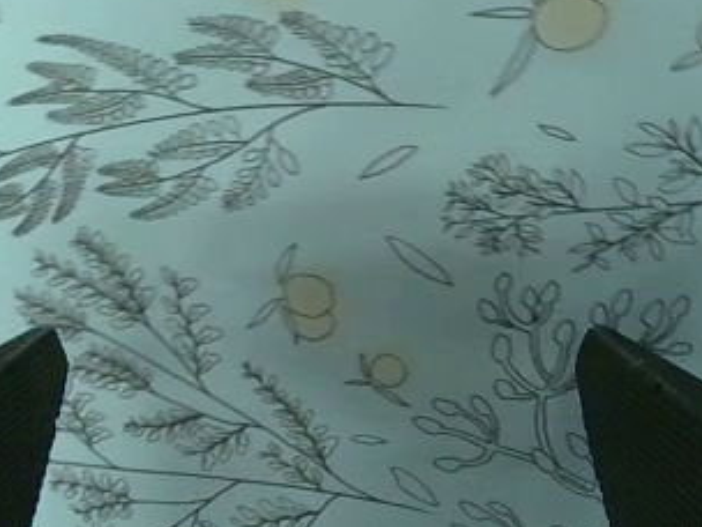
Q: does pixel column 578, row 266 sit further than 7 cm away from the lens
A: yes
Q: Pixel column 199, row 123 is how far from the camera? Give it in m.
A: Depth: 0.157 m.
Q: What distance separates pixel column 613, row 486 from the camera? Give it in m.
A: Maybe 0.135 m.
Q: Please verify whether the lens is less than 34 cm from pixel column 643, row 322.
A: yes
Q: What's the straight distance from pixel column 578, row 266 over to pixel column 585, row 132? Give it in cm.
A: Just about 2.3 cm.
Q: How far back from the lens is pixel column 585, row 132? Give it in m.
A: It's roughly 0.146 m from the lens.
